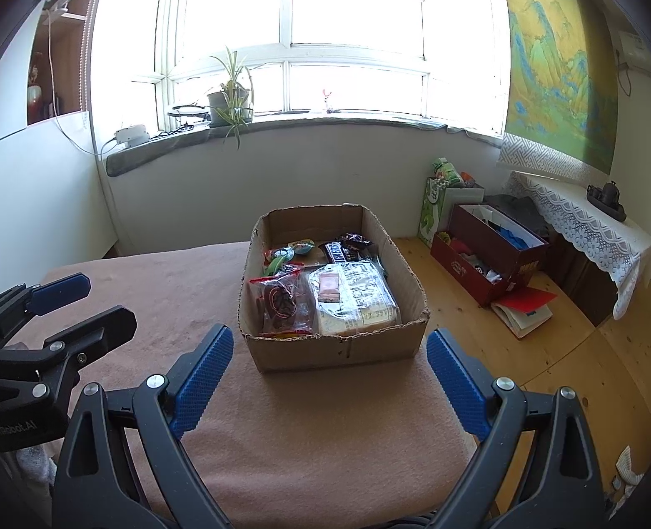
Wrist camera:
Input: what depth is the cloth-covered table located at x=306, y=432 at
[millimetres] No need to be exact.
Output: 184 mm
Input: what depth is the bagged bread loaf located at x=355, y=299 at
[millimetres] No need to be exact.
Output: 253 mm
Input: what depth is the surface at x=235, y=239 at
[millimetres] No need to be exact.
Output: 850 mm
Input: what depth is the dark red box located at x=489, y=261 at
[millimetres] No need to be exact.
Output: 655 mm
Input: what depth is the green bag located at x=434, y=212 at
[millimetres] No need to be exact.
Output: 833 mm
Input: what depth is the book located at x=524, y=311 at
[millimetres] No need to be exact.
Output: 512 mm
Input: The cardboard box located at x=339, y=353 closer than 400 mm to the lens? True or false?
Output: True
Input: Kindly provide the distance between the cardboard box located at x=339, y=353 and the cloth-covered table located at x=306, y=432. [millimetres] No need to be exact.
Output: 78 mm
